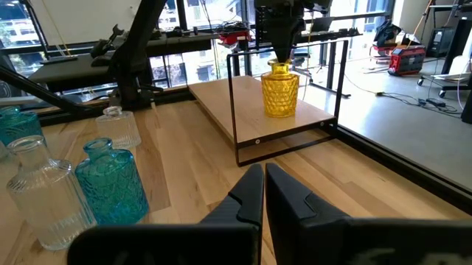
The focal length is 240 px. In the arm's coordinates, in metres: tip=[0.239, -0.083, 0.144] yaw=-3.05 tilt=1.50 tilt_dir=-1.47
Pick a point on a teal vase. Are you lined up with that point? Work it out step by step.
Teal vase: at (107, 175)
Going straight down, the gripper lands: below the image
Offset right in the image ≈ -0.165 m
Offset up in the image ≈ 0.128 m
Image right, in the arm's axes = (cos(yaw), sin(yaw)) = (cos(-3.05), sin(-3.05)) = (-0.996, -0.091)
Image up, in the arm's axes = (-sin(yaw), cos(yaw)) = (0.091, -0.996)
Move = offset right × image right + offset up × image up = -0.165 × (-0.996, -0.091) + 0.128 × (0.091, -0.996) = (0.176, -0.112) m
Target = tip + move = (0.239, -0.083) + (0.176, -0.112) = (0.415, -0.195) m
Length of the move = √(0.176² + (-0.112)²) = 0.209 m
Lined up (within 0.02 m)? 0.209 ≥ 0.02, so no
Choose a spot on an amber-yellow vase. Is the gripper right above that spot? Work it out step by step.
Amber-yellow vase: at (279, 80)
Going straight down, the gripper lands: below the image
Offset right in the image ≈ 0.053 m
Offset up in the image ≈ 0.338 m
Image right, in the arm's axes = (cos(yaw), sin(yaw)) = (cos(-3.05), sin(-3.05)) = (-0.996, -0.091)
Image up, in the arm's axes = (-sin(yaw), cos(yaw)) = (0.091, -0.996)
Move = offset right × image right + offset up × image up = 0.053 × (-0.996, -0.091) + 0.338 × (0.091, -0.996) = (-0.022, -0.341) m
Target = tip + move = (0.239, -0.083) + (-0.022, -0.341) = (0.217, -0.424) m
Length of the move = √((-0.022)² + (-0.341)²) = 0.342 m
Lined up (within 0.02 m)? 0.342 ≥ 0.02, so no
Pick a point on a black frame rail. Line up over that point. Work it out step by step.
Black frame rail: at (328, 124)
Going straight down, the gripper lands: below the image
Offset right in the image ≈ 0.151 m
Offset up in the image ≈ 0.340 m
Image right, in the arm's axes = (cos(yaw), sin(yaw)) = (cos(-3.05), sin(-3.05)) = (-0.996, -0.091)
Image up, in the arm's axes = (-sin(yaw), cos(yaw)) = (0.091, -0.996)
Move = offset right × image right + offset up × image up = 0.151 × (-0.996, -0.091) + 0.340 × (0.091, -0.996) = (-0.119, -0.352) m
Target = tip + move = (0.239, -0.083) + (-0.119, -0.352) = (0.120, -0.435) m
Length of the move = √((-0.119)² + (-0.352)²) = 0.372 m
Already lined up (within 0.02 m)? 0.372 ≥ 0.02, so no
